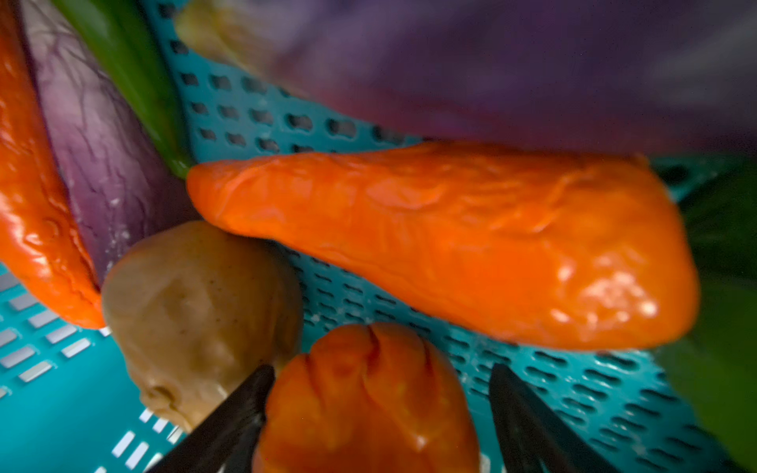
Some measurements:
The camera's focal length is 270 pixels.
Q1. Someone directly behind the camera, looking where it looks, wants to face the purple eggplant at pixel 107,163. Should they turn left or right?
A1. Left

Q2. Reading across the image the way English is read, which one comes earlier, the potato at pixel 196,303 or the orange-red ribbed tomato at pixel 368,401?
A2. The potato

Q3. Should a gripper that must stay clear of the purple eggplant at pixel 107,163 avoid moving left from the orange-red ribbed tomato at pixel 368,401, as seen by the camera?
A3. Yes

Q4. If the camera faces along -z, as in OpenGL, which would have the larger z coordinate, the long orange vegetable at pixel 450,245 or the orange-red ribbed tomato at pixel 368,401?
A4. The long orange vegetable

Q5. If the potato at pixel 196,303 were picked up and set down right beside the long orange vegetable at pixel 450,245, would it have moved mostly away from the camera or toward the camera?
A5. Toward the camera

Q6. If the potato at pixel 196,303 drifted to the right in the image, would it gain clearance from the long orange vegetable at pixel 450,245?
A6. No

